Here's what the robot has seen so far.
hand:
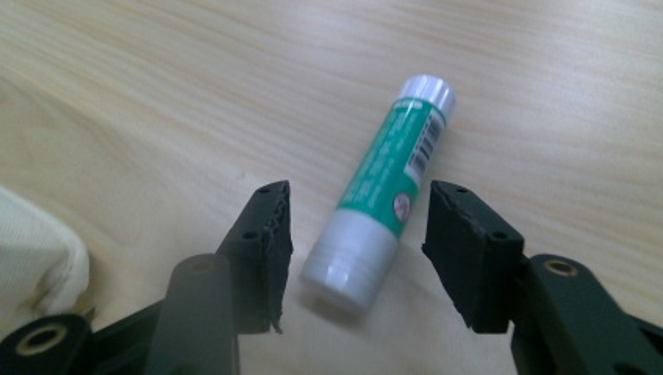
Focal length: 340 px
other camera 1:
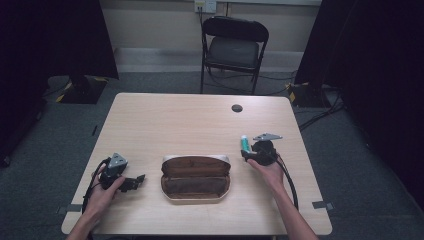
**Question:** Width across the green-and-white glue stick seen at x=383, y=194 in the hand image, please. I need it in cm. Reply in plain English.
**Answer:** Roughly 2.3 centimetres.

